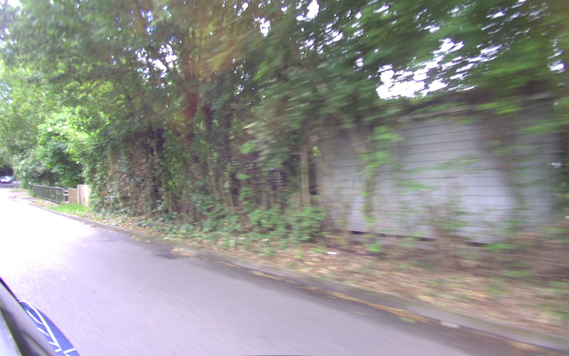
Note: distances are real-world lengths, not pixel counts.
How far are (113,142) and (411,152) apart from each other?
9720 millimetres

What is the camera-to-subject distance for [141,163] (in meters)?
9.72

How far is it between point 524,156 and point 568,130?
3.79ft

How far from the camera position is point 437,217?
13.1ft

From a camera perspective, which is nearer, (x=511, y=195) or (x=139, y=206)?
(x=511, y=195)

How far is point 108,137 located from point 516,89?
454 inches

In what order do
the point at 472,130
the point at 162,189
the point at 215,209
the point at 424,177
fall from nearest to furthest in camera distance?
the point at 472,130
the point at 424,177
the point at 215,209
the point at 162,189

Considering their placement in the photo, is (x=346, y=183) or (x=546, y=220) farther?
(x=346, y=183)

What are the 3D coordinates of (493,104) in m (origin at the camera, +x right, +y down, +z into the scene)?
(2.14, -0.70, 2.97)

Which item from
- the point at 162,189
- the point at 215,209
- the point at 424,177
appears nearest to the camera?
the point at 424,177

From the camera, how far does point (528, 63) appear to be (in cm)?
275

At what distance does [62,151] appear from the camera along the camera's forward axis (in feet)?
51.5

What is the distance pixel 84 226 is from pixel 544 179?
1192cm

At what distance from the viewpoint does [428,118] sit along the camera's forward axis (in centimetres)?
462

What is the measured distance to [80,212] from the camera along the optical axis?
13592mm

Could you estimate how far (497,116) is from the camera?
11.3ft

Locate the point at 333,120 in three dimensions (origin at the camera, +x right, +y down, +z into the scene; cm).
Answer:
(85, -89, 476)

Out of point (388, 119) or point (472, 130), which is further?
point (388, 119)

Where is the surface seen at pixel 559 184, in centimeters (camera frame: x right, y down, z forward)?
(344, 9, 365)

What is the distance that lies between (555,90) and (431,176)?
1755 millimetres

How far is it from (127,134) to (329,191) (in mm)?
7498

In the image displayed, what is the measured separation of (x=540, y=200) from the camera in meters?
3.77

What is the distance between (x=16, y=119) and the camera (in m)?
30.3
